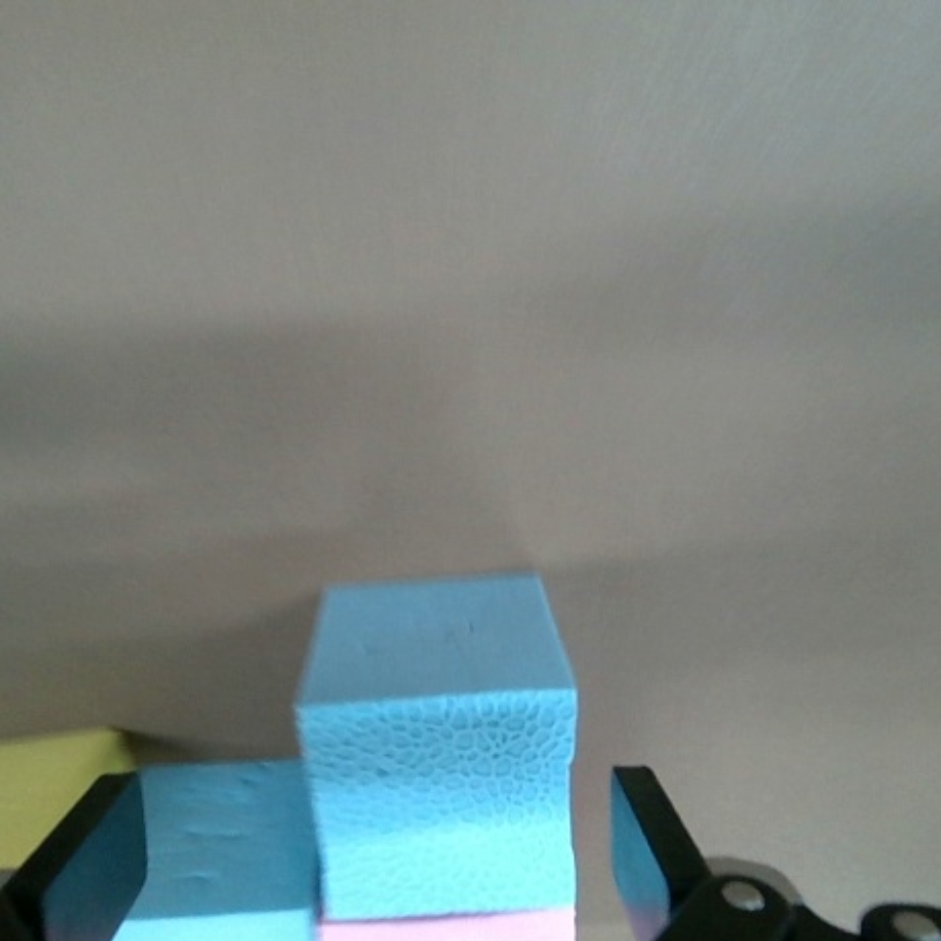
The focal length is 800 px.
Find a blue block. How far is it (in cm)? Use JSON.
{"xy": [437, 696], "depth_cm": 16.9}
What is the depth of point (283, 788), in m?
0.234
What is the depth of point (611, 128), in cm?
18.7
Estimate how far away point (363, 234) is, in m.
0.195
